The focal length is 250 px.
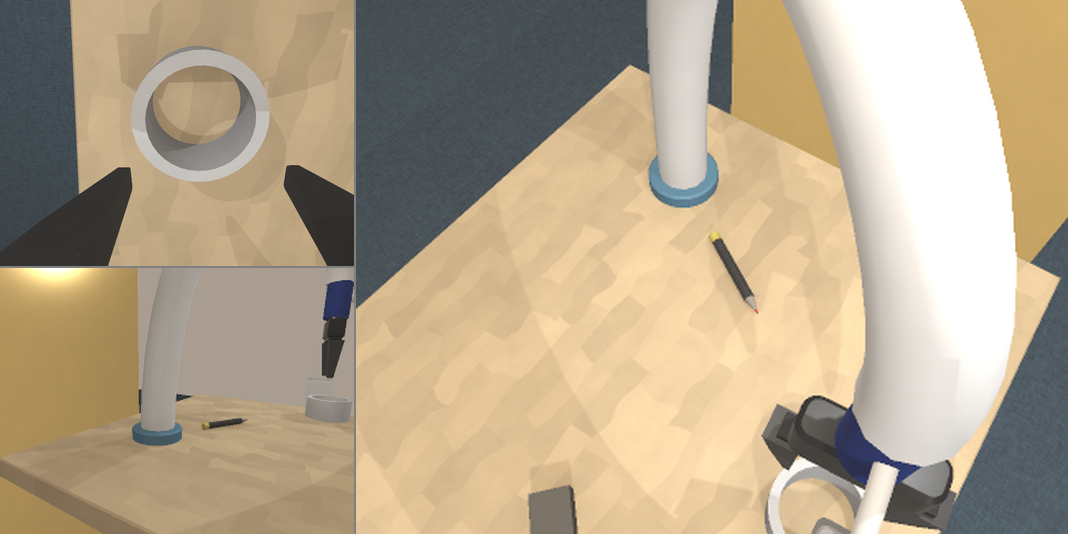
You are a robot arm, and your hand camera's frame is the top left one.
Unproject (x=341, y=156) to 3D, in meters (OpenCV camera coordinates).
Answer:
(0.161, 0.022, 0.230)

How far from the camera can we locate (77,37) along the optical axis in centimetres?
19.6

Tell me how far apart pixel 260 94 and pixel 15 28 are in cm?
116.1

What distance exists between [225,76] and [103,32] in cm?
10.1

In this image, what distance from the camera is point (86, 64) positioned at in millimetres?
203

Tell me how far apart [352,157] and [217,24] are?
0.18 metres

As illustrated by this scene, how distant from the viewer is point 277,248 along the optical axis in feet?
0.90

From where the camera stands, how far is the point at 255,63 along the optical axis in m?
0.20

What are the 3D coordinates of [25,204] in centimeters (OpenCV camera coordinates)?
(-76.7, 36.2, 133.1)

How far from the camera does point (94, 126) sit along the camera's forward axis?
0.22 m

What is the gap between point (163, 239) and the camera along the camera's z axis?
270mm

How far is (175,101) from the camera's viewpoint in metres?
0.21

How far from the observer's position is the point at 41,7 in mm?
989

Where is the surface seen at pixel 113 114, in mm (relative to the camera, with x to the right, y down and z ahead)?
(-54, -16, 218)

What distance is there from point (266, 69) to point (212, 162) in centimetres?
9.0

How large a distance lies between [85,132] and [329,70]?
0.714 ft

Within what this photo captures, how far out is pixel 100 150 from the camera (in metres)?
0.23
